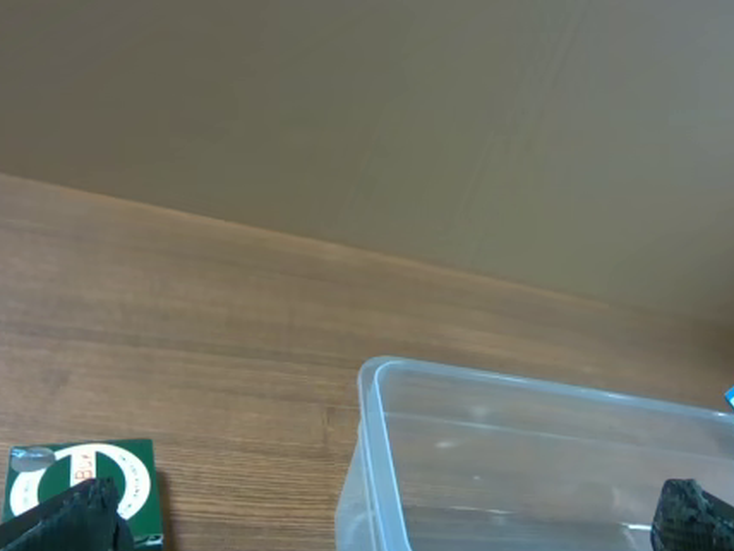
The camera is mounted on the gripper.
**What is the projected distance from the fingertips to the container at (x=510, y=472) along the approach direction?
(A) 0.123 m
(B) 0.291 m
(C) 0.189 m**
C

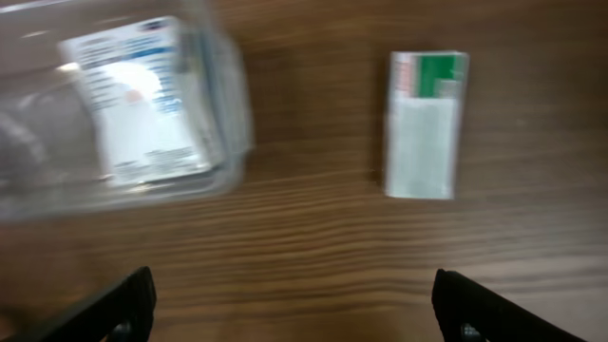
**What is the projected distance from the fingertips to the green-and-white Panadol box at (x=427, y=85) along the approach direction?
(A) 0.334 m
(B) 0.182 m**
B

